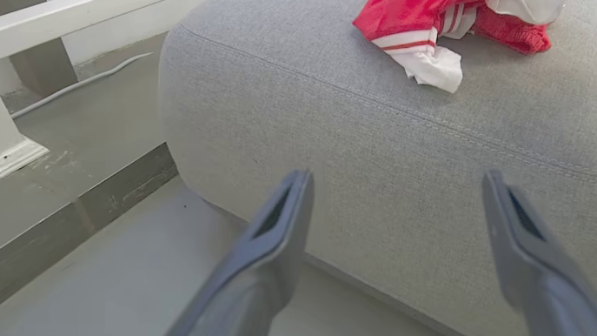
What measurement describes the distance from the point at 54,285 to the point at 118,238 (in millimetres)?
93

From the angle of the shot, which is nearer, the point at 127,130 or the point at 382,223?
the point at 382,223

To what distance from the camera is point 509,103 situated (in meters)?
0.320

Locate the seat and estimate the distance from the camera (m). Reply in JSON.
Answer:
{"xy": [348, 104], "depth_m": 0.364}

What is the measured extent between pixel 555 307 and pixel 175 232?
2.106ft

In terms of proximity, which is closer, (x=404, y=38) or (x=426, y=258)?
(x=404, y=38)

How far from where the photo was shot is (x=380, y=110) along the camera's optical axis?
13.84 inches

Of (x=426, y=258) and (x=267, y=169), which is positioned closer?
(x=426, y=258)

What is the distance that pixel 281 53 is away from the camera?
0.405 meters

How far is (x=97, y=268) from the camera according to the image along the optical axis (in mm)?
622

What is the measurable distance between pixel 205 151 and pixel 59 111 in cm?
40.9

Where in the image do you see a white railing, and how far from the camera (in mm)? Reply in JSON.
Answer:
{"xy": [88, 8], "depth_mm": 671}

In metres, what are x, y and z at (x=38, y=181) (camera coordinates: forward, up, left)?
(0.648, -0.018, 0.348)

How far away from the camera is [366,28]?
36.8cm

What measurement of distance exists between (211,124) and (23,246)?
12.13 inches

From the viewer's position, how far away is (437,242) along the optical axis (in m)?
0.355

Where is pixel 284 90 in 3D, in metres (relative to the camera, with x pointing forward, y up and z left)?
(0.395, 0.070, 0.011)

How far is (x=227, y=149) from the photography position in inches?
18.29

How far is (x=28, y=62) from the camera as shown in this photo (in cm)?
82.3
